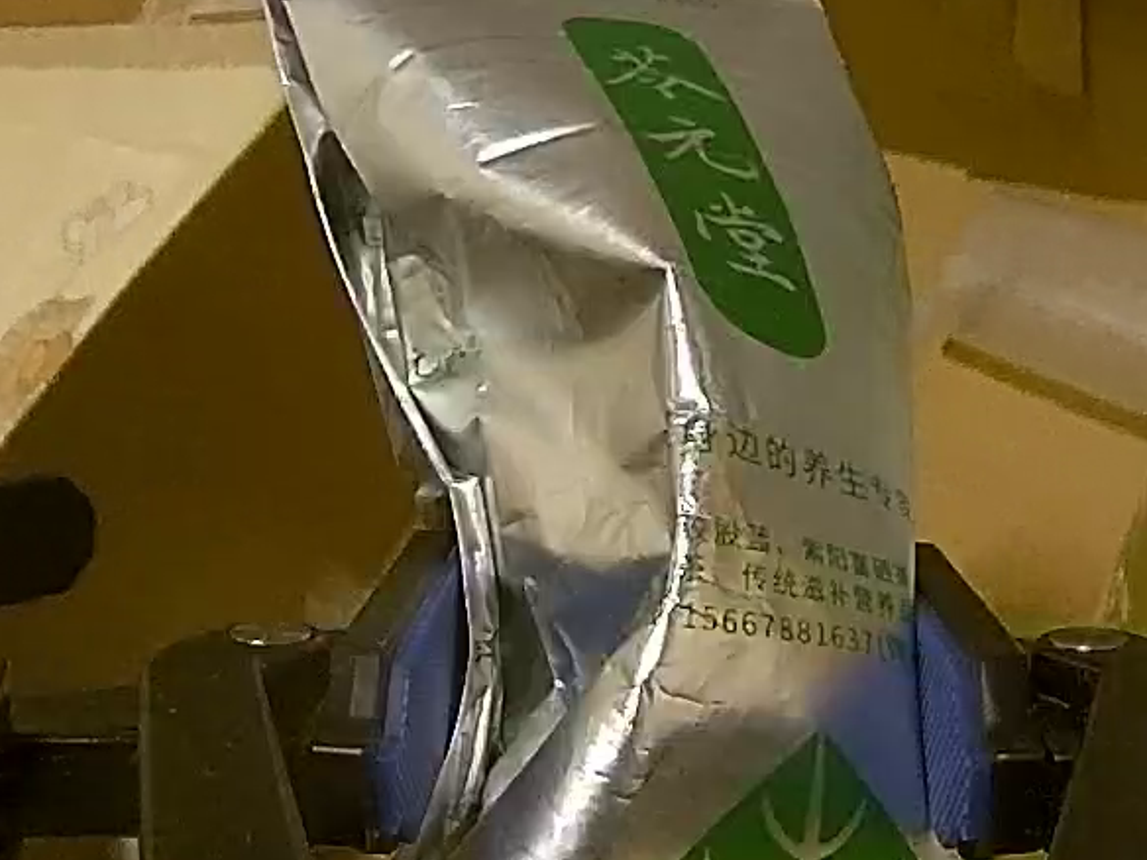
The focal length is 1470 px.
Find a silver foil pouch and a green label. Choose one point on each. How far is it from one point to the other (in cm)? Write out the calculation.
Silver foil pouch: at (598, 179), depth ≈ 12.2 cm
Green label: at (717, 187), depth ≈ 12.5 cm
Offset across the image ≈ 1.0 cm
Depth offset = 12.5 − 12.2 = 0.3 cm
Straight-line distance = √(offset across the image² + depth offset²) = √(1.0² + 0.3²) = 1.0 cm
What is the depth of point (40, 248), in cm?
98.4
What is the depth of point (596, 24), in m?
0.13
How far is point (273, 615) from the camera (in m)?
0.35
